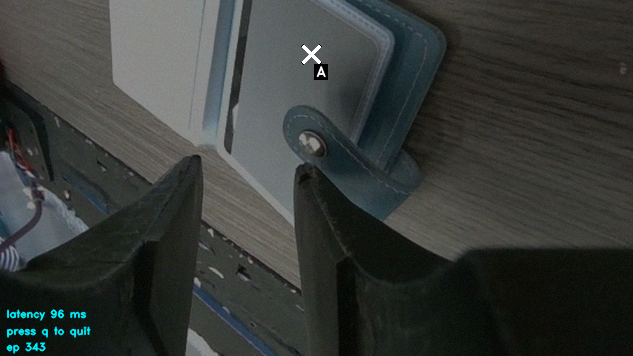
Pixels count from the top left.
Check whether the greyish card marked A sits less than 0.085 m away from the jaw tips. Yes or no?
yes
